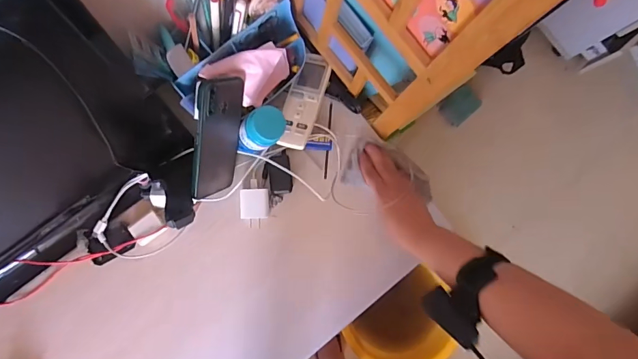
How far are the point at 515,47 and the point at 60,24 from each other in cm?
126.6

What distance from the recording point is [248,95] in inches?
22.19

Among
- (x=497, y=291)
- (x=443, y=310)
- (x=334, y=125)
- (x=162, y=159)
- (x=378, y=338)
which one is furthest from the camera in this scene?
(x=378, y=338)

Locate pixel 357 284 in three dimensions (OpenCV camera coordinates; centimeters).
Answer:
(5.6, 15.6, 60.6)

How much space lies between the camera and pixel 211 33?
21.67 inches

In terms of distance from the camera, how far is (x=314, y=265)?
23.80 inches

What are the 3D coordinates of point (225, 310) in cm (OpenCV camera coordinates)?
(-13.6, 18.9, 58.3)

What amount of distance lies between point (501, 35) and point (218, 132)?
0.352 metres

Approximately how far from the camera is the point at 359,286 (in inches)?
23.84

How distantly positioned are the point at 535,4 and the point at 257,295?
1.583 ft

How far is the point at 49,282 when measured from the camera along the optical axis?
0.558 meters

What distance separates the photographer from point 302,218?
23.97 inches

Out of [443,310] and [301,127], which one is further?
[301,127]

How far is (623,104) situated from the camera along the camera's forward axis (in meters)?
1.609

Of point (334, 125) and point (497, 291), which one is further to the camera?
point (334, 125)

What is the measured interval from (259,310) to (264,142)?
0.244 metres

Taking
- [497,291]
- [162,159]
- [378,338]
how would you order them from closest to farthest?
1. [497,291]
2. [162,159]
3. [378,338]

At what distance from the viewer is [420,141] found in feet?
5.067

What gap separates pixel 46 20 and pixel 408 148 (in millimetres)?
1350

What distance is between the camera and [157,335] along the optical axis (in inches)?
22.53

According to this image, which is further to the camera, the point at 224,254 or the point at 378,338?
the point at 378,338

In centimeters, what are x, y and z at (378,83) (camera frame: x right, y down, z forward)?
(7.6, -12.4, 54.1)

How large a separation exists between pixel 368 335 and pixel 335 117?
0.789m
